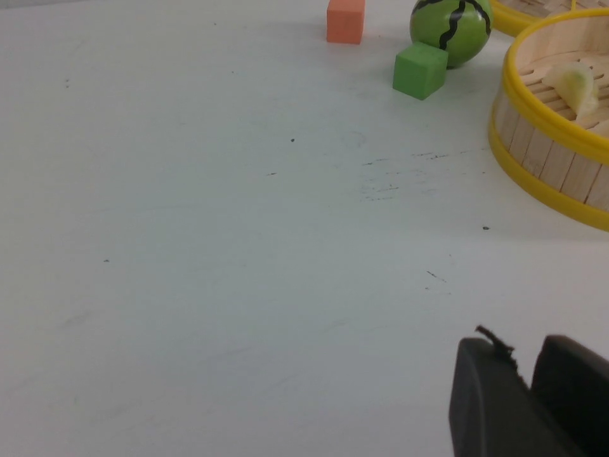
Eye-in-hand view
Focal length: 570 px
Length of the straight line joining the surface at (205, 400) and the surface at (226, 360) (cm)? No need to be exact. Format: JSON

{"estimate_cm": 3}

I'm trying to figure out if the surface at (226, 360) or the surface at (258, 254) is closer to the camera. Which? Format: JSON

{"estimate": "surface at (226, 360)"}

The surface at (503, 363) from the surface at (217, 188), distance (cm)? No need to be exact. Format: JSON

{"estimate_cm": 37}

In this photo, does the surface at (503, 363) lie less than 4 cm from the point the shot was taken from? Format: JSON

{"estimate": false}

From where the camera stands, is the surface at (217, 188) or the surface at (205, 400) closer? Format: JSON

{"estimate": "surface at (205, 400)"}

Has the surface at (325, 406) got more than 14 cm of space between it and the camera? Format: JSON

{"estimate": true}

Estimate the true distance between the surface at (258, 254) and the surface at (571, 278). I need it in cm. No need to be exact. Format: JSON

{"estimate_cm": 21}

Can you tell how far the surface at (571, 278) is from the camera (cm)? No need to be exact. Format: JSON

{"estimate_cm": 38}

